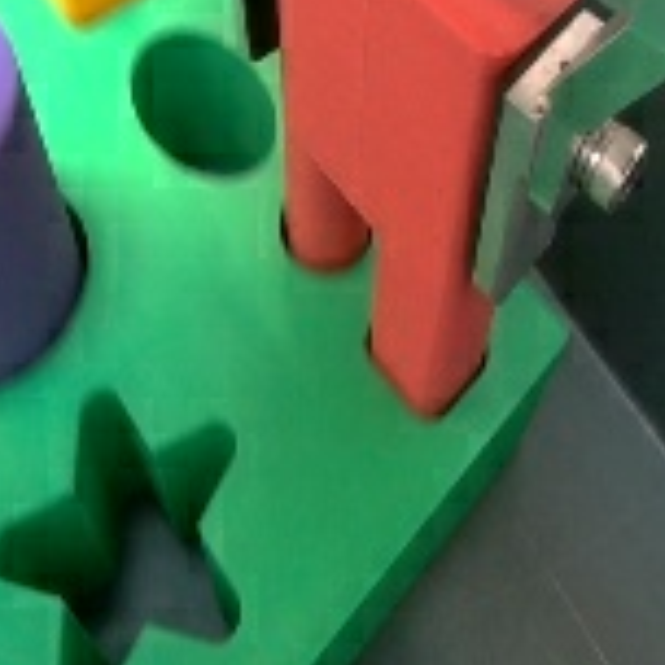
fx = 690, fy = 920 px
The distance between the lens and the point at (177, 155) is 25.8 centimeters.
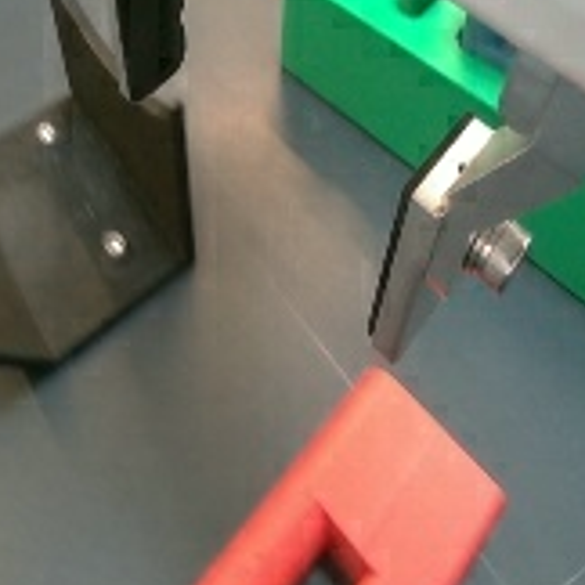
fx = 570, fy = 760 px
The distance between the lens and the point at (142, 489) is 22.4 centimeters.
